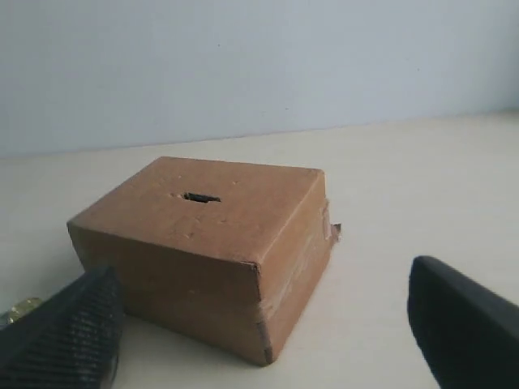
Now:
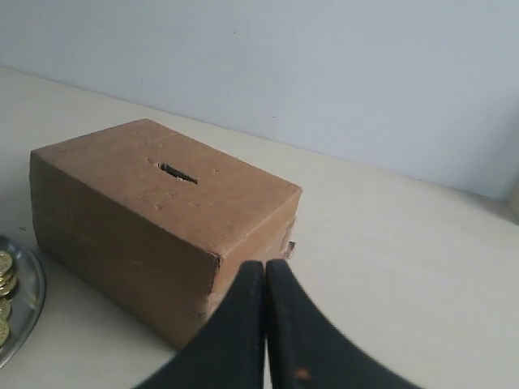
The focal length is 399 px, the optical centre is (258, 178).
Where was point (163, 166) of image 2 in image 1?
[186, 195]
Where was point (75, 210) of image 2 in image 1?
[120, 262]
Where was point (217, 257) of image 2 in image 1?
[254, 264]
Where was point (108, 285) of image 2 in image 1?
[174, 321]
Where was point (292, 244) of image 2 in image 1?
[337, 226]
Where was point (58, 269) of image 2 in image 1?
[129, 319]
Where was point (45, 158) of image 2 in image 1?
[80, 225]
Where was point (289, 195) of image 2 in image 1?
[312, 181]
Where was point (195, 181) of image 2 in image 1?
[218, 199]
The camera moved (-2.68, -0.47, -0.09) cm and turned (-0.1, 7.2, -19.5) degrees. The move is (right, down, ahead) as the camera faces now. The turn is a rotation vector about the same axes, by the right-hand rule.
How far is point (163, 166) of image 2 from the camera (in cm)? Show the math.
Match in image 1: (186, 195)
Lens distortion: small
Corrected for the turn = (186, 195) rotated by (0.1, -7.2, 19.5) degrees = (132, 160)
Shift in x = 132 − 163 = -31 px
Pixels from centre = 132 − 258 = -126 px
Depth = (focal length × move right − pixels from centre × move ahead) / shift = (399 × (-2.68) − (-126) × (-0.09)) / (-31) = (-1069.32 − 11.34) / (-31) = -1080.66 / (-31) = 34.9 cm
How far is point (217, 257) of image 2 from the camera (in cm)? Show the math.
Match in image 1: (254, 264)
Lens distortion: small
Corrected for the turn = (254, 264) rotated by (0.1, -7.2, 19.5) degrees = (176, 250)
Shift in x = 176 − 217 = -41 px
Pixels from centre = 176 − 258 = -82 px
Depth = (focal length × move right − pixels from centre × move ahead) / shift = (399 × (-2.68) − (-82) × (-0.09)) / (-41) = (-1069.32 − 7.38) / (-41) = -1076.7 / (-41) = 26.3 cm
